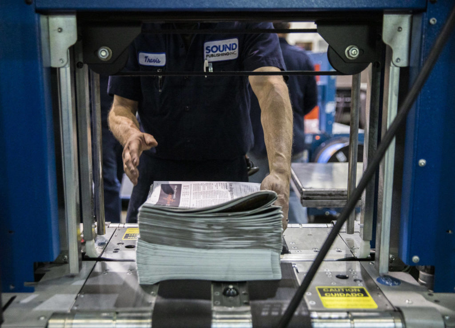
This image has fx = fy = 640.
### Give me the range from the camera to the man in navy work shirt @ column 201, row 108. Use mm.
approx. 1925 millimeters

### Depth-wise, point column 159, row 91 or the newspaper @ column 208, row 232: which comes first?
the newspaper @ column 208, row 232

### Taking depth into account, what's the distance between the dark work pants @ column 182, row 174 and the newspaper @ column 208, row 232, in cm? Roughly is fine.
approx. 88 centimeters

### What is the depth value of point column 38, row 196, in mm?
approx. 1185 millimeters

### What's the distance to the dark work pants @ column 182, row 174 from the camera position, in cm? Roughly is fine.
approx. 205 centimeters

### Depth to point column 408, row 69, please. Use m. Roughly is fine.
approx. 1.22 meters

